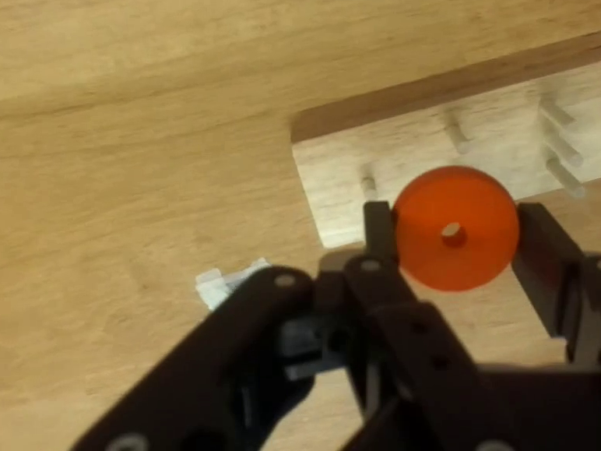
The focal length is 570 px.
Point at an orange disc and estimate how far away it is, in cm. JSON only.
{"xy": [456, 208], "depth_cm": 15.7}
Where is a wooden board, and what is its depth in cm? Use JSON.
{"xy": [390, 148], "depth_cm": 24.3}
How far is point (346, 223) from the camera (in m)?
0.26
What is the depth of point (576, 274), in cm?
12.7
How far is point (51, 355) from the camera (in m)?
0.28
